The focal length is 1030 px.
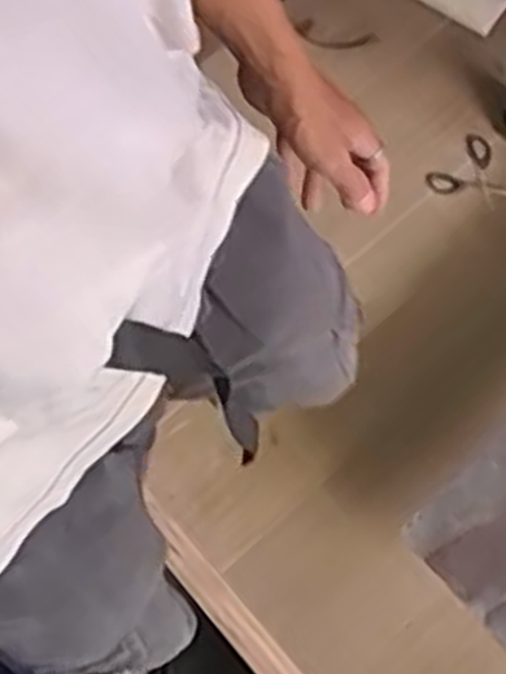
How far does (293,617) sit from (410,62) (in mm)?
855

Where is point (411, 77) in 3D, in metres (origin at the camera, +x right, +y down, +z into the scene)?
(0.250, -0.411, 1.581)

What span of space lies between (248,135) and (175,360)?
136 millimetres

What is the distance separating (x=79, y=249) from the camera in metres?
0.39

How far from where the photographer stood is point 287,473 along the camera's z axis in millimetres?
1409

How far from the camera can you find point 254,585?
1332mm

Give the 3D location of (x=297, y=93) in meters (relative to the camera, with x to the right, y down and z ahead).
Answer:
(0.028, -0.153, 0.635)

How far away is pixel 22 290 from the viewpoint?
0.37 m

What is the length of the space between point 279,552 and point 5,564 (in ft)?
2.78

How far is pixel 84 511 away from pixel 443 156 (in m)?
1.10

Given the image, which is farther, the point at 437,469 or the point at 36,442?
the point at 437,469

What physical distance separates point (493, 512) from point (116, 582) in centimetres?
62.9

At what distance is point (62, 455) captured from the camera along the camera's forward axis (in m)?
0.53

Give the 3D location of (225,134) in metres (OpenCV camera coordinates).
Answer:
(-0.015, -0.110, 0.552)

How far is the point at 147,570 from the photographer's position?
0.70 metres

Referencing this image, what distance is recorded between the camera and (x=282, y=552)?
4.465 feet

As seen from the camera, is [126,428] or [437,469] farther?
[437,469]

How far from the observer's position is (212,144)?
0.55 m

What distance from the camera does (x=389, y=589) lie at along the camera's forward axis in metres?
1.34

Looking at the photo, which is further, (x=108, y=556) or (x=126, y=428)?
(x=108, y=556)

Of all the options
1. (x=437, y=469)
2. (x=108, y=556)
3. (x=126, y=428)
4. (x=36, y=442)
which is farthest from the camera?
(x=437, y=469)

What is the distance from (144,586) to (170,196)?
34.1cm

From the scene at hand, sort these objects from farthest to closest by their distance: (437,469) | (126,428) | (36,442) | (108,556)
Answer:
1. (437,469)
2. (108,556)
3. (126,428)
4. (36,442)
